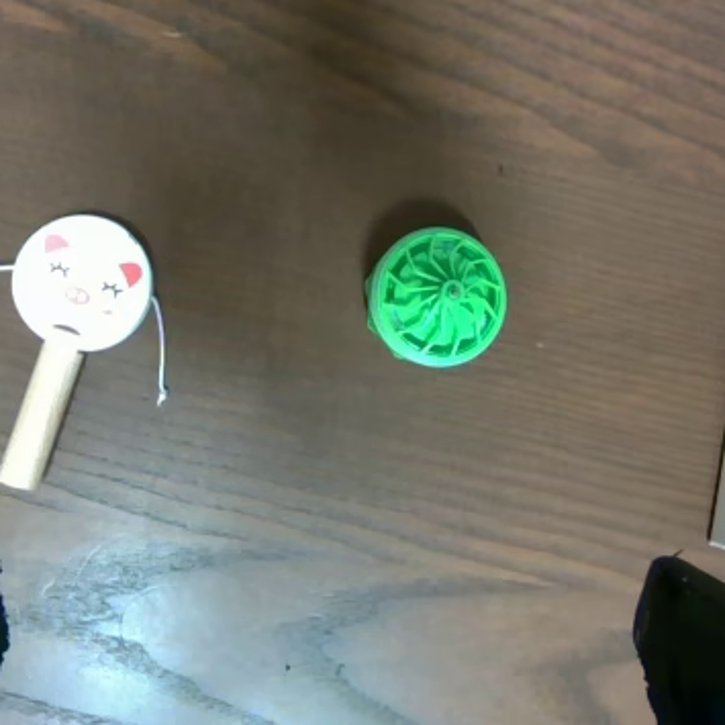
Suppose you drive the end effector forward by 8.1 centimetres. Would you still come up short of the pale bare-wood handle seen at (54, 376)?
Yep.
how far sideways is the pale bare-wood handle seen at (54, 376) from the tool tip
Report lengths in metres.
Just about 0.093 metres left.
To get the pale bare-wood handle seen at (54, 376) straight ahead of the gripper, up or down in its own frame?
Go down.
